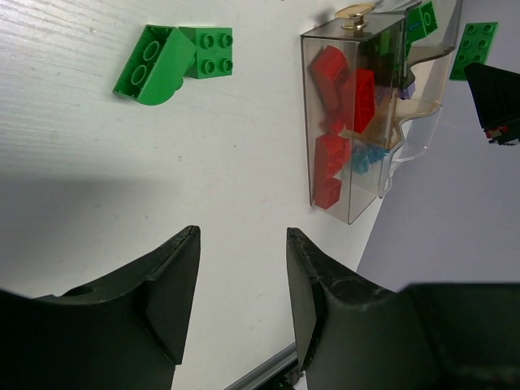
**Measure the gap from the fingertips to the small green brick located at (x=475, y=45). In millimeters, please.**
384

